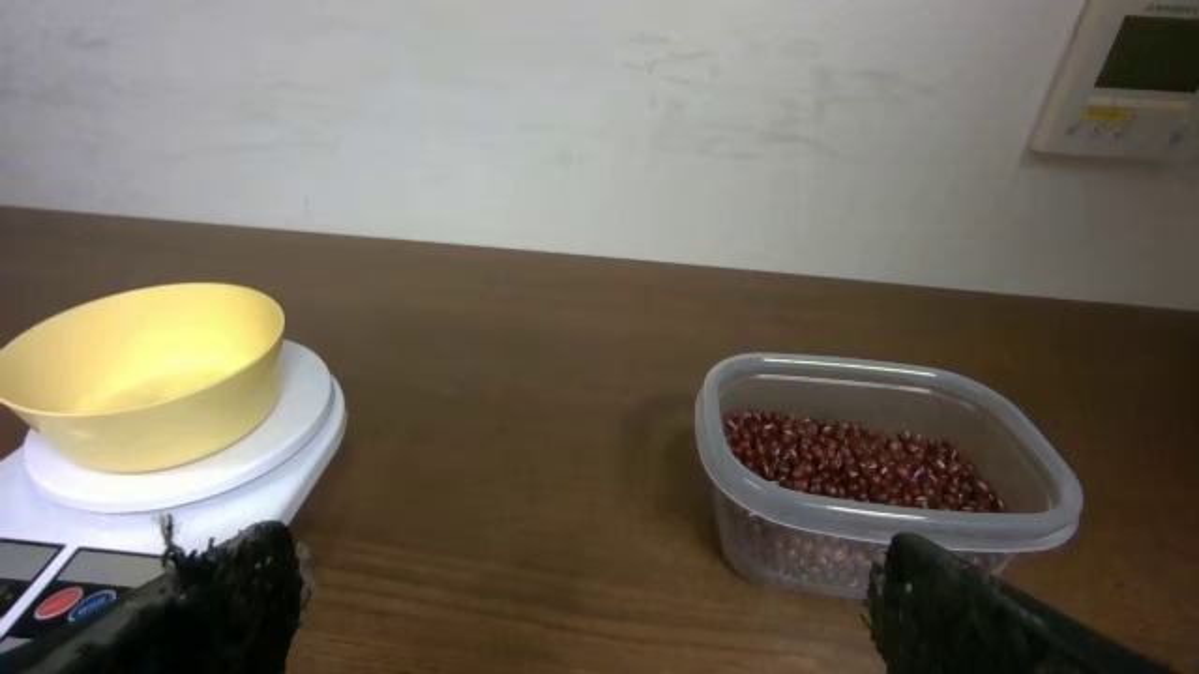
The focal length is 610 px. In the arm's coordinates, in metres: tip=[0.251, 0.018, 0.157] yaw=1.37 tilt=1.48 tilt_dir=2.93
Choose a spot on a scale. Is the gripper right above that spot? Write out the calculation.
Scale: pixel (81, 532)
Where the gripper would land: below the picture
Error right in the picture ≈ -0.223 m
Error up in the picture ≈ 0.123 m
Picture right, in the arm's axes = (cos(yaw), sin(yaw)) = (cos(1.37), sin(1.37)) = (0.199, 0.980)
Picture up, in the arm's axes = (-sin(yaw), cos(yaw)) = (-0.980, 0.199)
Move = error right * picture right + error up * picture up = -0.223 * (0.199, 0.980) + 0.123 * (-0.980, 0.199) = (-0.165, -0.194) m
New position = tip + move = (0.251, 0.018) + (-0.165, -0.194) = (0.086, -0.176) m
Distance to move = sqrt((-0.165)^2 + (-0.194)^2) = 0.255 m
Lined up (within 0.02 m)? 0.255 >= 0.02, so no
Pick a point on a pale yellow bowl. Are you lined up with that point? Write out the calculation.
Pale yellow bowl: pixel (139, 377)
Where the gripper would land: below the picture
Error right in the picture ≈ -0.246 m
Error up in the picture ≈ 0.210 m
Picture right, in the arm's axes = (cos(yaw), sin(yaw)) = (cos(1.37), sin(1.37)) = (0.199, 0.980)
Picture up, in the arm's axes = (-sin(yaw), cos(yaw)) = (-0.980, 0.199)
Move = error right * picture right + error up * picture up = -0.246 * (0.199, 0.980) + 0.210 * (-0.980, 0.199) = (-0.255, -0.199) m
New position = tip + move = (0.251, 0.018) + (-0.255, -0.199) = (-0.004, -0.181) m
Distance to move = sqrt((-0.255)^2 + (-0.199)^2) = 0.323 m
Lined up (within 0.02 m)? 0.323 >= 0.02, so no
